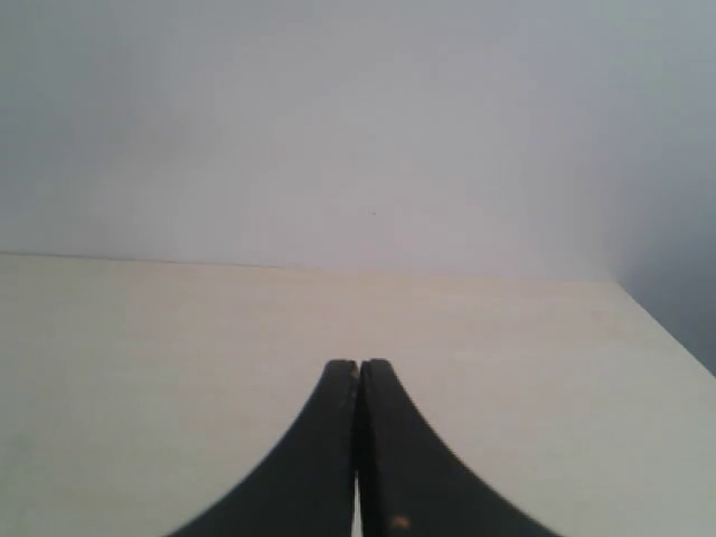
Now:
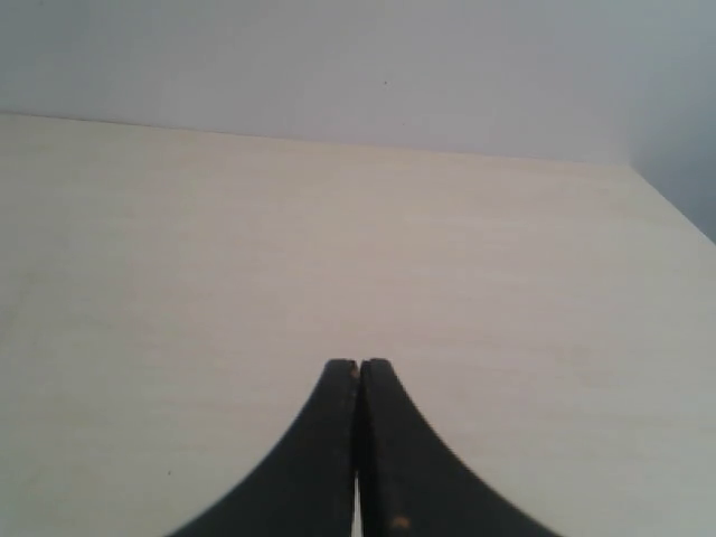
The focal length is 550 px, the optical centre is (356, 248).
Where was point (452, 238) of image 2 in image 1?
[457, 379]
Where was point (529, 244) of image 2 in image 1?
[536, 382]
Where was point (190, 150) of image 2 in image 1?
[198, 290]
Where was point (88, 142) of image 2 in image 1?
[100, 287]
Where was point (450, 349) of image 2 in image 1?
hidden
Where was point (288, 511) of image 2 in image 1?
on the gripper
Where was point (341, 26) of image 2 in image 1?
[341, 171]
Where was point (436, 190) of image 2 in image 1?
[439, 323]
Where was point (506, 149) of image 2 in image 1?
[506, 273]
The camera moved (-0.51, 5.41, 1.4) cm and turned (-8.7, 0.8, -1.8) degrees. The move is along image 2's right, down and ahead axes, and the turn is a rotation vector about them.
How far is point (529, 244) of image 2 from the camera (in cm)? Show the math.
Match in image 1: (536, 382)
Lens distortion: small
Corrected for the turn = (536, 382) rotated by (8.7, -0.8, 1.8) degrees = (520, 301)
Parallax in y = 301 - 244 = 57 px
Pixels from centre = 301 - 248 = 53 px
Depth = (focal length · move down - pixels from centre · move ahead) / parallax = (550 · 5.41 - 53 · 1.4) / 57 = (2975.5 - 74.2) / 57 = 2901.3 / 57 = 50.9 cm
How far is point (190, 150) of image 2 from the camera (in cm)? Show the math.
Match in image 1: (198, 290)
Lens distortion: small
Corrected for the turn = (198, 290) rotated by (8.7, -0.8, 1.8) degrees = (190, 201)
Parallax in y = 201 - 150 = 51 px
Pixels from centre = 201 - 248 = -47 px
Depth = (focal length · move down - pixels from centre · move ahead) / parallax = (550 · 5.41 - (-47) · 1.4) / 51 = (2975.5 - (-65.8)) / 51 = 3041.3 / 51 = 59.6 cm
